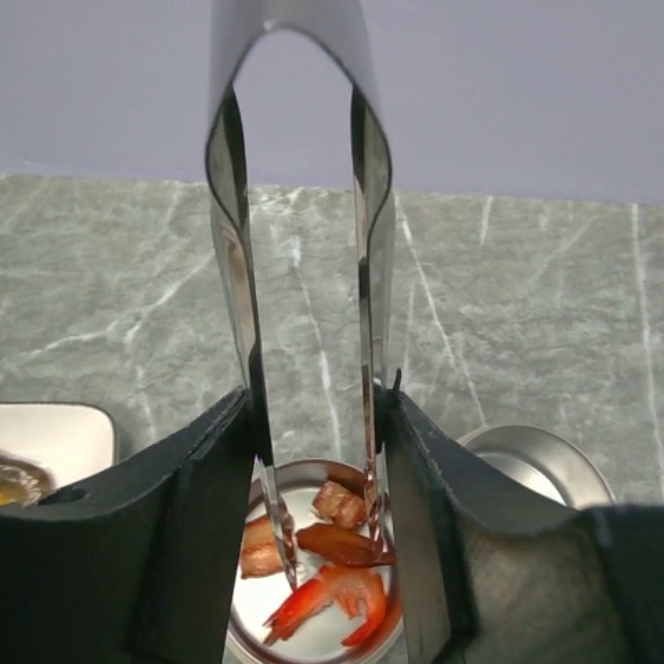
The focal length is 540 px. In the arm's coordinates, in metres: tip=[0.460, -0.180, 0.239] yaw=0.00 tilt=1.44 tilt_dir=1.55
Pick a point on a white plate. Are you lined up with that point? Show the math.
White plate: at (69, 439)
Where the gripper would land if it went straight down: (282, 544)
Gap right in the picture ≈ -0.134 m
Gap up in the picture ≈ 0.056 m
Picture right, in the arm's axes = (cos(yaw), sin(yaw)) = (cos(0.00), sin(0.00)) = (1.000, 0.000)
Picture up, in the arm's axes = (-sin(yaw), cos(yaw)) = (0.000, 1.000)
Move = gap right * picture right + gap up * picture up = -0.134 * (1.000, 0.000) + 0.056 * (0.000, 1.000) = (-0.134, 0.056) m
Goal = tip + move = (0.460, -0.180) + (-0.134, 0.056) = (0.326, -0.124) m
Length of the move = sqrt((-0.134)^2 + 0.056^2) = 0.145 m
Lined up (within 0.02 m)? 0.145 >= 0.02, so no
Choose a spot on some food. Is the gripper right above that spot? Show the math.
Food: at (339, 545)
Where the gripper would land if it went straight down: (282, 544)
Gap right in the picture ≈ 0.032 m
Gap up in the picture ≈ -0.001 m
Picture right, in the arm's axes = (cos(yaw), sin(yaw)) = (cos(0.00), sin(0.00)) = (1.000, 0.000)
Picture up, in the arm's axes = (-sin(yaw), cos(yaw)) = (0.000, 1.000)
Move = gap right * picture right + gap up * picture up = 0.032 * (1.000, 0.000) + (-0.001) * (0.000, 1.000) = (0.032, -0.001) m
Goal = tip + move = (0.460, -0.180) + (0.032, -0.001) = (0.492, -0.181) m
Length of the move = sqrt(0.032^2 + (-0.001)^2) = 0.032 m
Lined up (within 0.02 m)? 0.032 >= 0.02, so no
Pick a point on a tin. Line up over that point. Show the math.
Tin: at (530, 455)
Where the gripper would land if it went straight down: (282, 544)
Gap right in the picture ≈ 0.160 m
Gap up in the picture ≈ 0.061 m
Picture right, in the arm's axes = (cos(yaw), sin(yaw)) = (cos(0.00), sin(0.00)) = (1.000, 0.000)
Picture up, in the arm's axes = (-sin(yaw), cos(yaw)) = (0.000, 1.000)
Move = gap right * picture right + gap up * picture up = 0.160 * (1.000, 0.000) + 0.061 * (0.000, 1.000) = (0.160, 0.061) m
Goal = tip + move = (0.460, -0.180) + (0.160, 0.061) = (0.620, -0.119) m
Length of the move = sqrt(0.160^2 + 0.061^2) = 0.171 m
Lined up already (within 0.02 m)? 0.171 >= 0.02, so no
